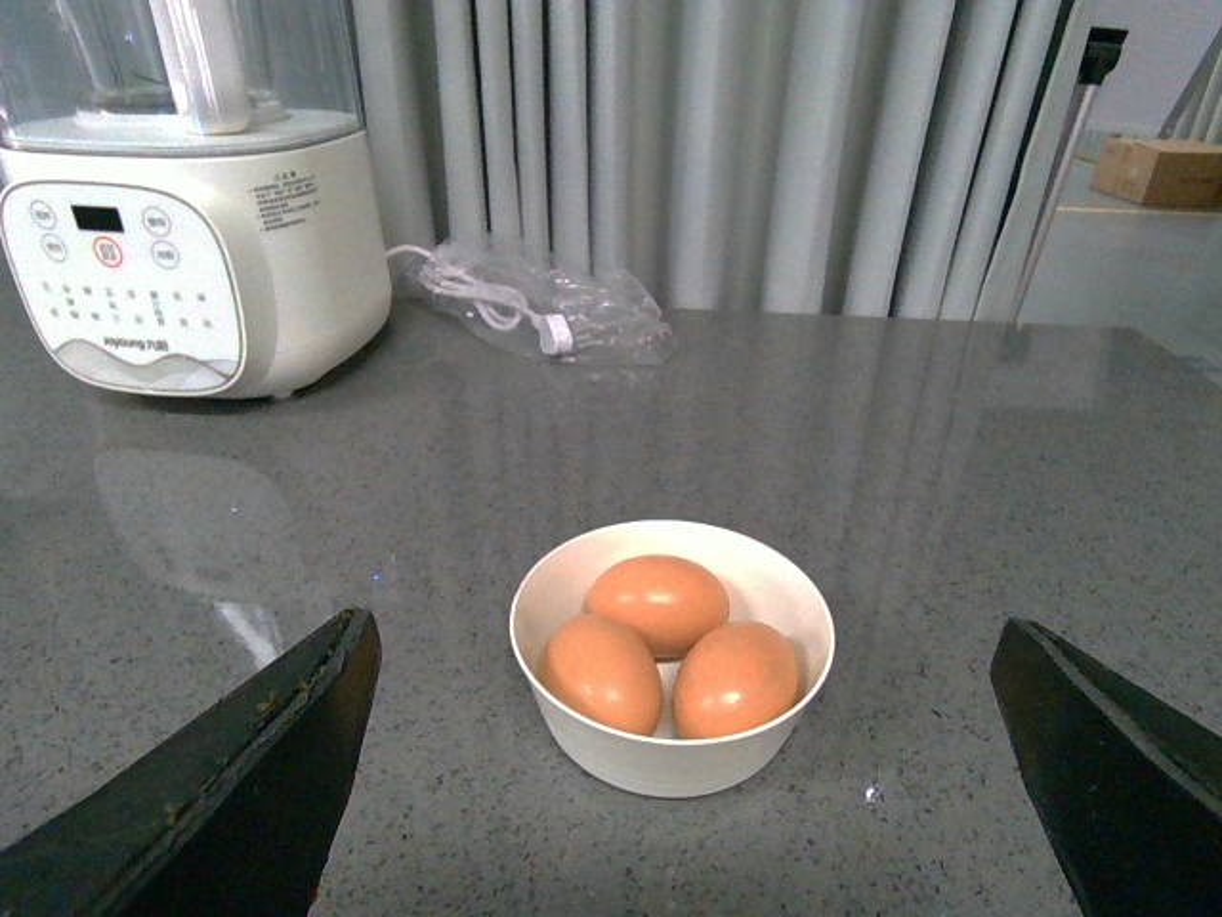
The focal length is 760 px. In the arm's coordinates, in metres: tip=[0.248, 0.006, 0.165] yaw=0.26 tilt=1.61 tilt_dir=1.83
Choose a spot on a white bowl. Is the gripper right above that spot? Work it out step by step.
White bowl: at (667, 763)
Going straight down, the gripper lands: below the image
Gap right in the image ≈ 0.007 m
Gap up in the image ≈ 0.096 m
Image right, in the arm's axes = (cos(yaw), sin(yaw)) = (cos(0.26), sin(0.26)) = (0.966, 0.257)
Image up, in the arm's axes = (-sin(yaw), cos(yaw)) = (-0.257, 0.966)
Move = gap right × image right + gap up × image up = 0.007 × (0.966, 0.257) + 0.096 × (-0.257, 0.966) = (-0.018, 0.095) m
New position = tip + move = (0.248, 0.006) + (-0.018, 0.095) = (0.230, 0.101) m
Length of the move = √((-0.018)² + 0.095²) = 0.097 m
Lined up (within 0.02 m)? 0.097 ≥ 0.02, so no
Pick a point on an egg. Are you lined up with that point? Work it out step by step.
Egg: at (655, 598)
Going straight down, the gripper lands: below the image
Gap right in the image ≈ 0.007 m
Gap up in the image ≈ 0.158 m
Image right, in the arm's axes = (cos(yaw), sin(yaw)) = (cos(0.26), sin(0.26)) = (0.966, 0.257)
Image up, in the arm's axes = (-sin(yaw), cos(yaw)) = (-0.257, 0.966)
Move = gap right × image right + gap up × image up = 0.007 × (0.966, 0.257) + 0.158 × (-0.257, 0.966) = (-0.034, 0.154) m
New position = tip + move = (0.248, 0.006) + (-0.034, 0.154) = (0.214, 0.160) m
Length of the move = √((-0.034)² + 0.154²) = 0.158 m
Lined up (within 0.02 m)? 0.158 ≥ 0.02, so no
